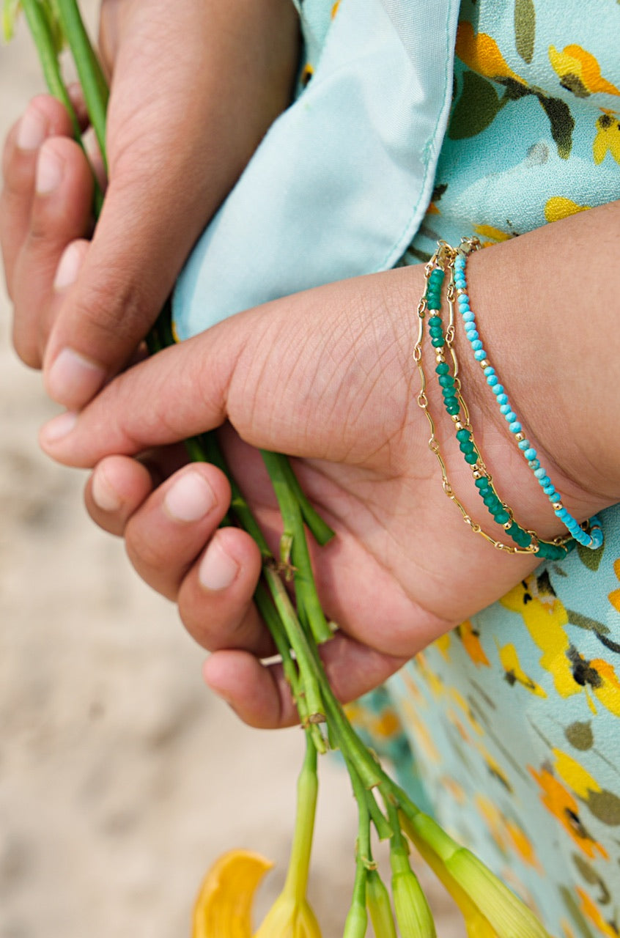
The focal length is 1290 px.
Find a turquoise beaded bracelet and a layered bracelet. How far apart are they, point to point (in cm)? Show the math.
Turquoise beaded bracelet: pixel (508, 410), depth ≈ 23.8 cm
Layered bracelet: pixel (462, 412), depth ≈ 24.7 cm
Gap across the image ≈ 0.7 cm
Depth gap = 24.7 - 23.8 = 0.9 cm
Total distance = √(gap across the image² + depth gap²) = √(0.7² + 0.9²) = 1.1 cm
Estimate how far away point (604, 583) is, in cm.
24.4
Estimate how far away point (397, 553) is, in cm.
28.2
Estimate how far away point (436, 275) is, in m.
0.245
